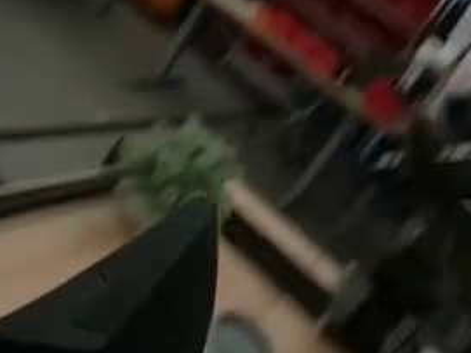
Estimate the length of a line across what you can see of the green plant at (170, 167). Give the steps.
Actual size ≈ 14.4 cm
Endpoints: (120, 166), (240, 169)
Apparent size = √((240 - 120)² + (169 - 166)²) = 120 px
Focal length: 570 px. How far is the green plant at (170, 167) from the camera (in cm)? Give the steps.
Depth = focal length × actual size / apparent size = 570 × 14.4 / 120 = 68.4 cm
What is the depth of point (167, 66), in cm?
391.0
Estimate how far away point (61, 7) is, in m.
4.027
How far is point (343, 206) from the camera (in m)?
3.871
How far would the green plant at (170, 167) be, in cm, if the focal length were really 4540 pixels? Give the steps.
Depth = focal length × actual size / apparent size = 4540 × 14.4 / 120 = 544.8 cm
